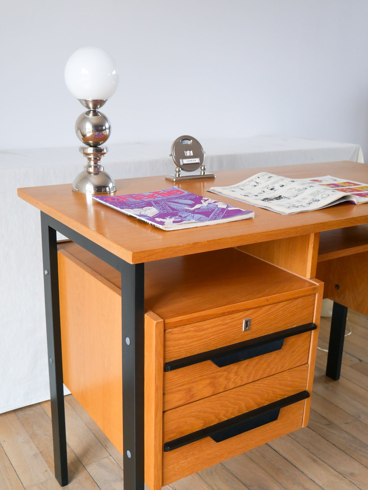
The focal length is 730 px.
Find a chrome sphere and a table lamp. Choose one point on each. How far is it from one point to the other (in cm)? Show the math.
Chrome sphere: pixel (92, 128), depth ≈ 159.5 cm
Table lamp: pixel (92, 123), depth ≈ 159.5 cm
Offset in the image plane ≈ 1.1 cm
Depth offset = 159.5 − 159.5 = 0.0 cm
Distance = √(offset in the image plane² + depth offset²) = √(1.1² + 0.0²) = 1.1 cm
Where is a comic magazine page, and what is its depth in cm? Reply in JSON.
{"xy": [174, 209], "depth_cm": 148.7}
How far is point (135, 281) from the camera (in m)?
1.348
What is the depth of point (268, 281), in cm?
156.2
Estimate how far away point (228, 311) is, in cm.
143.2
